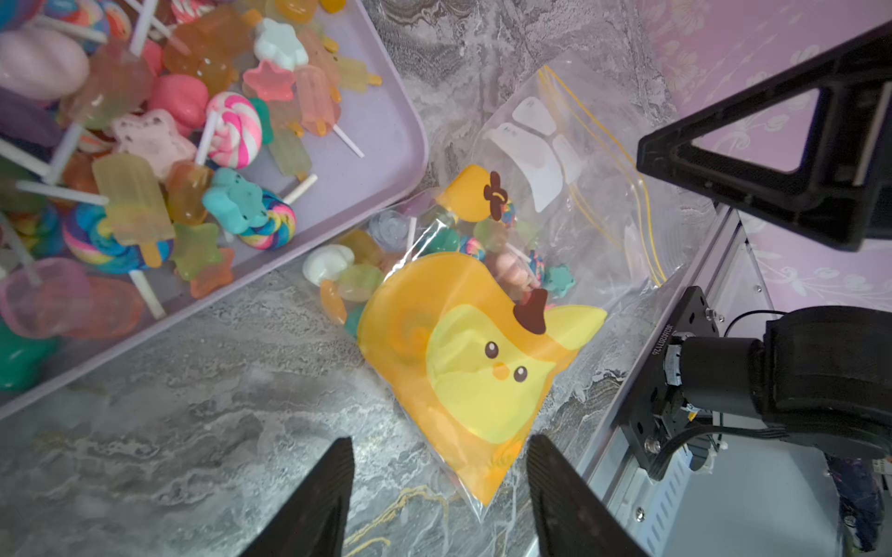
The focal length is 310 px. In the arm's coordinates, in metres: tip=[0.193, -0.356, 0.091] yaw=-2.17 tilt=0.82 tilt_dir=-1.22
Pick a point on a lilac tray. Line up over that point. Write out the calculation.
Lilac tray: at (360, 184)
Spot straight below the gripper: (362, 401)
Gap right in the picture ≈ -0.006 m
Gap up in the picture ≈ 0.108 m
Picture right, in the arm's axes = (cos(yaw), sin(yaw)) = (cos(-2.17), sin(-2.17)) = (-0.564, -0.826)
Picture up, in the arm's axes = (-sin(yaw), cos(yaw)) = (0.826, -0.564)
Move = gap right * picture right + gap up * picture up = -0.006 * (-0.564, -0.826) + 0.108 * (0.826, -0.564) = (0.093, -0.056) m
New position = tip + move = (0.193, -0.356) + (0.093, -0.056) = (0.286, -0.412) m
Length of the move = sqrt(0.093^2 + (-0.056)^2) = 0.109 m
Already lined up (within 0.02 m)? 0.109 >= 0.02, so no
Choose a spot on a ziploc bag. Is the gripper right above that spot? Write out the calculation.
Ziploc bag: at (478, 281)
Spot straight below the gripper: (362, 401)
Gap right in the picture ≈ 0.041 m
Gap up in the picture ≈ 0.056 m
Picture right, in the arm's axes = (cos(yaw), sin(yaw)) = (cos(-2.17), sin(-2.17)) = (-0.564, -0.826)
Picture up, in the arm's axes = (-sin(yaw), cos(yaw)) = (0.826, -0.564)
Move = gap right * picture right + gap up * picture up = 0.041 * (-0.564, -0.826) + 0.056 * (0.826, -0.564) = (0.023, -0.065) m
New position = tip + move = (0.193, -0.356) + (0.023, -0.065) = (0.216, -0.421) m
Length of the move = sqrt(0.023^2 + (-0.065)^2) = 0.069 m
Lined up (within 0.02 m)? 0.069 >= 0.02, so no
